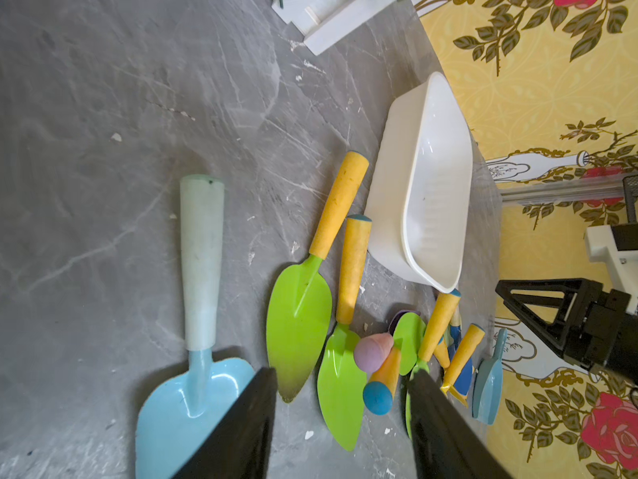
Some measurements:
the pale blue shovel at column 201, row 265 vs the surface at column 588, row 81, which is further away
the surface at column 588, row 81

For the surface at column 55, row 396 and the surface at column 427, row 42, which is farther from the camera?
the surface at column 427, row 42

How far is the surface at column 280, row 51 from me, looking through this camera? I need it in m.
0.236m

What depth does the camera see the surface at column 537, row 407 at? I need it in m.
0.626m

